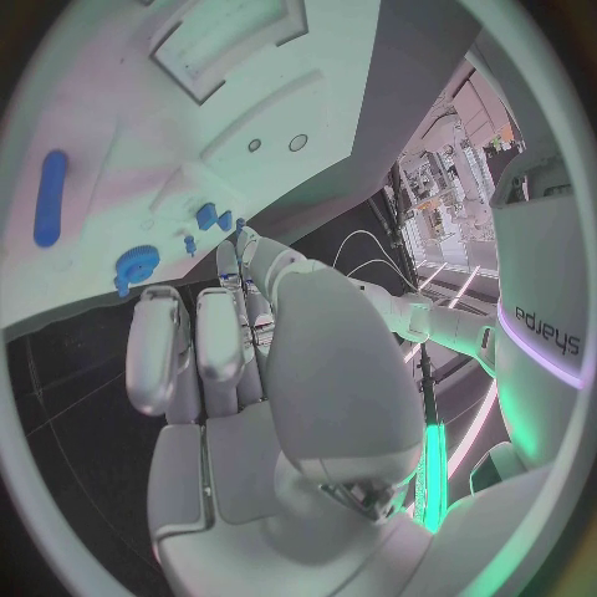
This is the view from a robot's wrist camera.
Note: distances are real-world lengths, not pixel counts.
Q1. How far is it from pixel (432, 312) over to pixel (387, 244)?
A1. 13.5 inches

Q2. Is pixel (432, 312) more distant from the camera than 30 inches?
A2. no

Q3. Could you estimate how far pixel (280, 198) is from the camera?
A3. 10.5 inches

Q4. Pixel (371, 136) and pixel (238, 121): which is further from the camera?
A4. pixel (371, 136)

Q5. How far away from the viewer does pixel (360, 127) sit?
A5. 6.6 inches

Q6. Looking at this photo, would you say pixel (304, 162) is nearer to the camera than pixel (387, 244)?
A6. yes

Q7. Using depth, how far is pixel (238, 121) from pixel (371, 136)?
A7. 8.3 inches

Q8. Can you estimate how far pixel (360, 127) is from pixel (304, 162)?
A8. 3.5 inches

